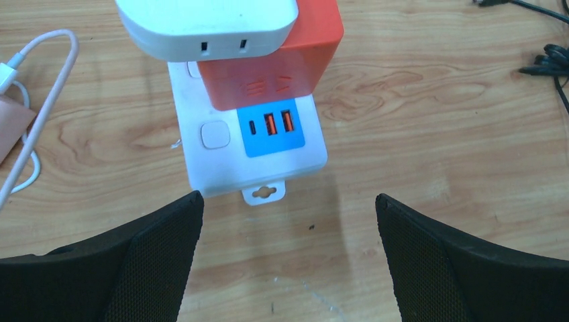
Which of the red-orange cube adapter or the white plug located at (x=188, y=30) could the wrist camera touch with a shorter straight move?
the white plug
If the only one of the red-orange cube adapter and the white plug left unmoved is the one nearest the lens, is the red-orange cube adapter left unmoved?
no
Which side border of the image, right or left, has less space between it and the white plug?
left
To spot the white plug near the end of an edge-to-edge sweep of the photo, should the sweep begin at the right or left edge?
right
